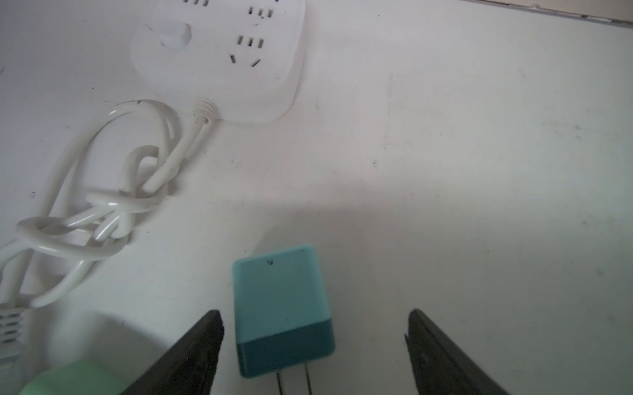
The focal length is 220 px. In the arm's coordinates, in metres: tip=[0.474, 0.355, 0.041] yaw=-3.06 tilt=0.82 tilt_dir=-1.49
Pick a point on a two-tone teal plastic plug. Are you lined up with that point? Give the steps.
Two-tone teal plastic plug: pixel (283, 308)
Where the gripper would land if lowered straight down: (313, 320)
Error right in the image ≈ -0.013 m
Error up in the image ≈ 0.005 m
Image right, in the arm's axes = (cos(yaw), sin(yaw)) = (cos(-3.06), sin(-3.06)) = (-0.997, -0.082)
Image up, in the arm's axes = (-sin(yaw), cos(yaw)) = (0.082, -0.997)
Move = error right * image right + error up * image up = -0.013 * (-0.997, -0.082) + 0.005 * (0.082, -0.997) = (0.013, -0.004) m
Goal = tip + move = (0.474, 0.355) + (0.013, -0.004) = (0.487, 0.351) m
Distance to move = sqrt(0.013^2 + (-0.004)^2) = 0.014 m
Lined up (within 0.02 m)? 0.014 < 0.02, so yes
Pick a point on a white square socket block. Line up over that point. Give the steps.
White square socket block: pixel (219, 62)
Where the gripper would land if lowered straight down: (313, 320)
Error right in the image ≈ -0.055 m
Error up in the image ≈ 0.128 m
Image right, in the arm's axes = (cos(yaw), sin(yaw)) = (cos(-3.06), sin(-3.06)) = (-0.997, -0.082)
Image up, in the arm's axes = (-sin(yaw), cos(yaw)) = (0.082, -0.997)
Move = error right * image right + error up * image up = -0.055 * (-0.997, -0.082) + 0.128 * (0.082, -0.997) = (0.065, -0.123) m
Goal = tip + move = (0.474, 0.355) + (0.065, -0.123) = (0.539, 0.232) m
Distance to move = sqrt(0.065^2 + (-0.123)^2) = 0.139 m
Lined up to begin with (within 0.02 m)? 0.139 >= 0.02, so no
